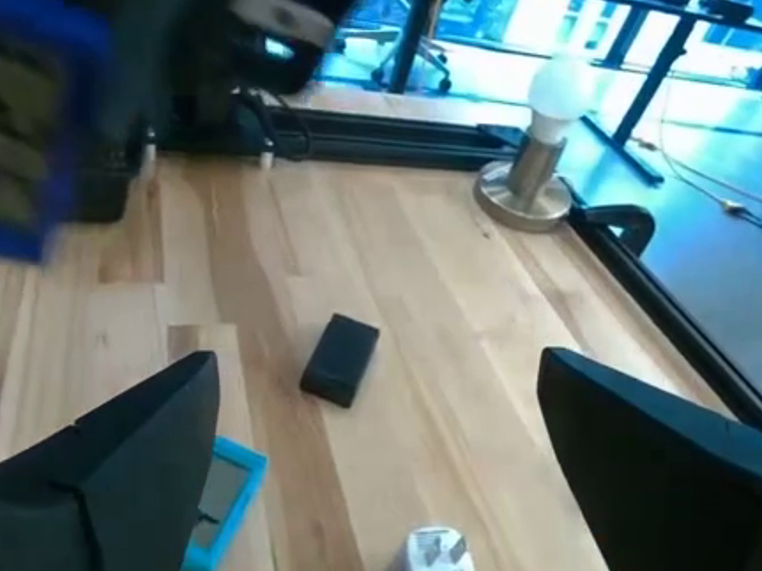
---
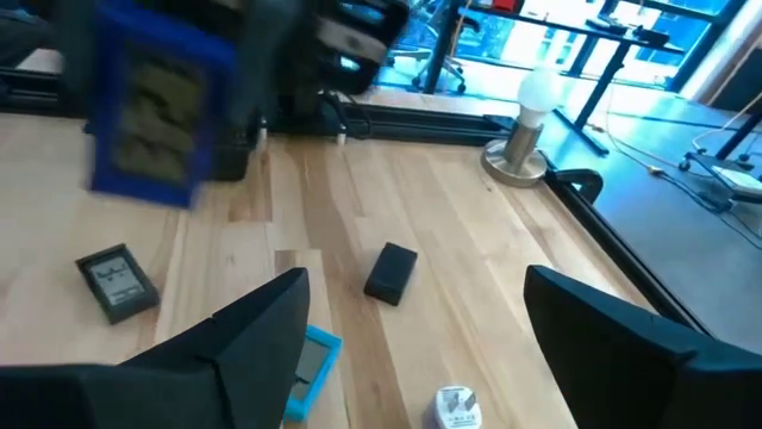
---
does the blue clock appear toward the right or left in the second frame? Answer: left
